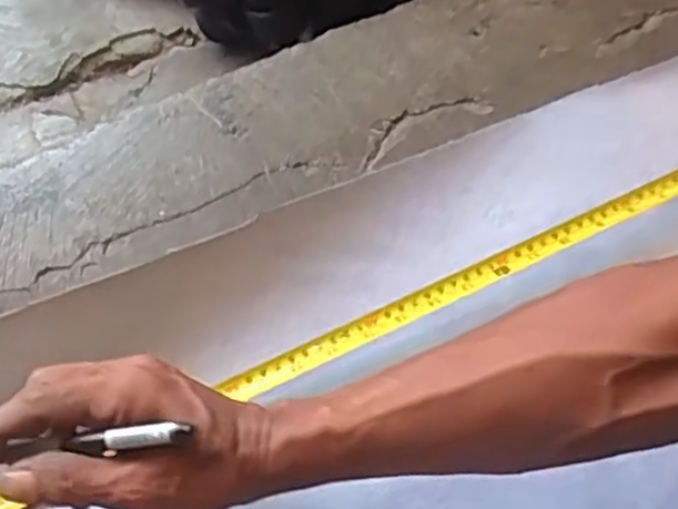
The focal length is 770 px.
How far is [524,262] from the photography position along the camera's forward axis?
1.753 ft

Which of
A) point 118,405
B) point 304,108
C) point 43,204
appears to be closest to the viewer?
point 118,405

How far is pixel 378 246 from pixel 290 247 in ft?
0.22

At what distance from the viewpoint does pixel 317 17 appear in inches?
28.93

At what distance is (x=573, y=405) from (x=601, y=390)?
14 millimetres

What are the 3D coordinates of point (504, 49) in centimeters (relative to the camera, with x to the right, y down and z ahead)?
(13.1, -16.5, 65.4)

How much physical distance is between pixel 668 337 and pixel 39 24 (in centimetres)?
72.1

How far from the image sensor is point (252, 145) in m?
0.58

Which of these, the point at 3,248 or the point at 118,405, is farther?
the point at 3,248

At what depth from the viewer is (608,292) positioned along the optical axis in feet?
1.21

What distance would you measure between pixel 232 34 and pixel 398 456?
1.727ft

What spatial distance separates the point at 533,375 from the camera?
0.36 meters

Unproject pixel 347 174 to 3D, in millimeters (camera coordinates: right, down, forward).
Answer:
(5, -59, 583)

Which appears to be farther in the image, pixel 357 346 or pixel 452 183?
pixel 452 183

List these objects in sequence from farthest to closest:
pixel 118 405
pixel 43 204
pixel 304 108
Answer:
pixel 304 108, pixel 43 204, pixel 118 405

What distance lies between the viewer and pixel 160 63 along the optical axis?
0.80 metres

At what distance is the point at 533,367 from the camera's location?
36.1 cm

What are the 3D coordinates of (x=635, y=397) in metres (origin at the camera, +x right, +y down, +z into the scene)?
(0.129, 0.064, 0.355)

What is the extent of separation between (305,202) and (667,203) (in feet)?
0.81

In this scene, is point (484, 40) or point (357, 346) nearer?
point (357, 346)

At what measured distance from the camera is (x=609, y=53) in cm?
65.9

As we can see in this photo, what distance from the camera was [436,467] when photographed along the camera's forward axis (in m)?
0.39

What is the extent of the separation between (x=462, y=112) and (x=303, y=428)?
0.33 m
